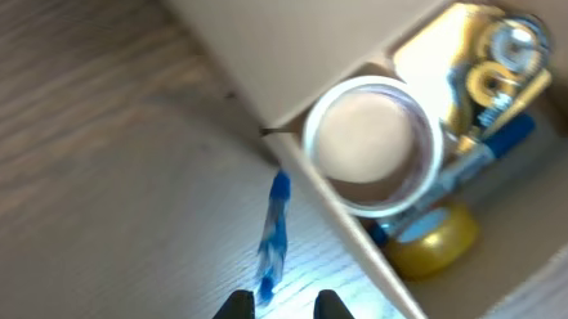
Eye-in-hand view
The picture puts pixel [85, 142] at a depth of 270 millimeters.
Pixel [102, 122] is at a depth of 271 millimeters.
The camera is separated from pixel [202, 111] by 278 millimeters.
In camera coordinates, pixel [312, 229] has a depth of 289 millimeters.
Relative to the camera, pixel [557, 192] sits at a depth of 250 millimeters.
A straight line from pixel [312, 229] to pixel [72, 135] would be 170 millimeters long.
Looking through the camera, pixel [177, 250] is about 279 millimeters away.
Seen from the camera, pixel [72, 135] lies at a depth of 269 millimeters.
